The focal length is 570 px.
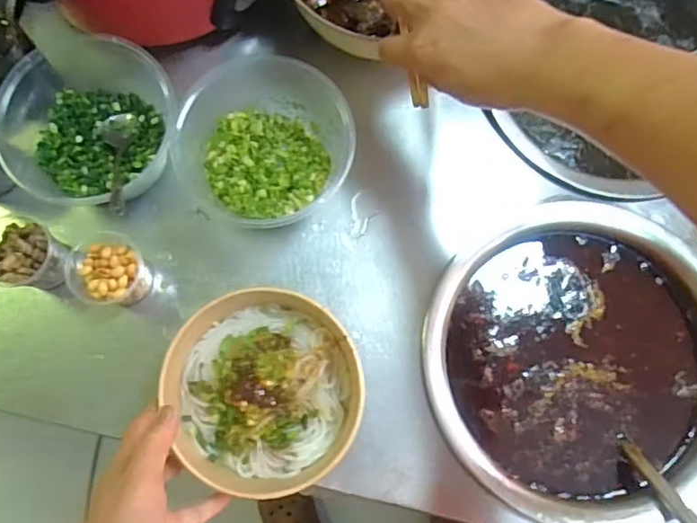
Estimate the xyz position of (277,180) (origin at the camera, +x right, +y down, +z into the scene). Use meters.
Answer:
(-0.062, -0.071, 0.500)

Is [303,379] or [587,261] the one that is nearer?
[303,379]

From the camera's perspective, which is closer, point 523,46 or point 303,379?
point 523,46

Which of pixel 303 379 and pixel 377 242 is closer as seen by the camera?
pixel 303 379

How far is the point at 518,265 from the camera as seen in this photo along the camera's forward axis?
0.529 m

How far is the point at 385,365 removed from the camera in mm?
483

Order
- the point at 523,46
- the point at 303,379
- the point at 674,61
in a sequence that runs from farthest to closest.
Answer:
the point at 303,379 > the point at 523,46 > the point at 674,61

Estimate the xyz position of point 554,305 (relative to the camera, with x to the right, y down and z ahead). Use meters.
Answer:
(0.184, 0.040, 0.530)

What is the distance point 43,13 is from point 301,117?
0.919 ft

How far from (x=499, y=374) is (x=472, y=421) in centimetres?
4.9

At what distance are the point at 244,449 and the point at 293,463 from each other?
38 mm

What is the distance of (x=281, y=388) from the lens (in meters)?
0.422

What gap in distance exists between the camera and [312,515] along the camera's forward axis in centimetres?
110.4

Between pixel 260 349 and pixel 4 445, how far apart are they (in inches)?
45.49

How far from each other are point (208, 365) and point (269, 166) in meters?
0.183

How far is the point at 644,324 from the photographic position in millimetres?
533

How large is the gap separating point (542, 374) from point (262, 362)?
254 mm

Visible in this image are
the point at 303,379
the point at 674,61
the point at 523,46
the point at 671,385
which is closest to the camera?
the point at 674,61

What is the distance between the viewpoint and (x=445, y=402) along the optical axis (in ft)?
1.595

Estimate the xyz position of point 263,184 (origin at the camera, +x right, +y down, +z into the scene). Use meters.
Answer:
(-0.074, -0.067, 0.497)

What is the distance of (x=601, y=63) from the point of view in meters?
0.300

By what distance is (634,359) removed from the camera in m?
0.527

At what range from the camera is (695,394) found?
20.44 inches
